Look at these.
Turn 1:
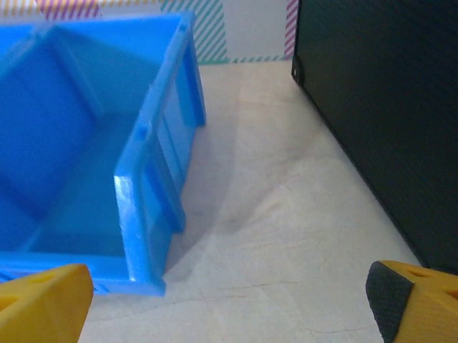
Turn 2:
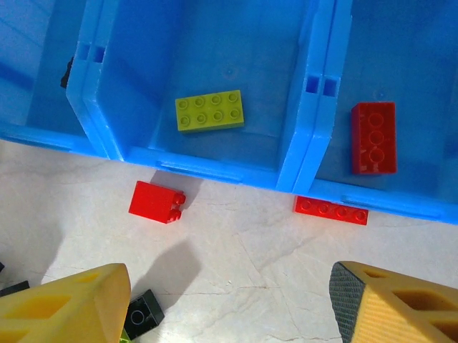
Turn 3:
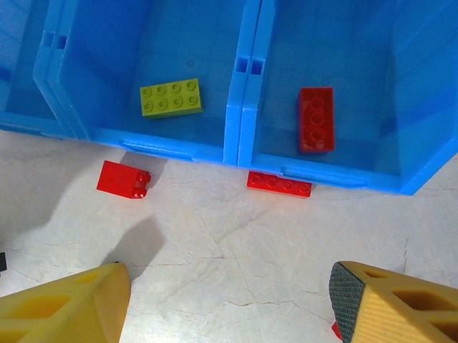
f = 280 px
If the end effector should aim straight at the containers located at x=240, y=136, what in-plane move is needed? 0.9 centimetres to the right, 0.0 centimetres up
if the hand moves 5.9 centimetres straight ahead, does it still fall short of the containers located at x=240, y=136 Yes
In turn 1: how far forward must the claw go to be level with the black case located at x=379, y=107 ~13.3 centimetres
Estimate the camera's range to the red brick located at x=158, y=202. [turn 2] ~25.8 centimetres
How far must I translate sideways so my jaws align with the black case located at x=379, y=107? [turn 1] 10.8 centimetres to the right
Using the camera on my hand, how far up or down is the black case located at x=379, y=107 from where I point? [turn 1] 2.6 centimetres up
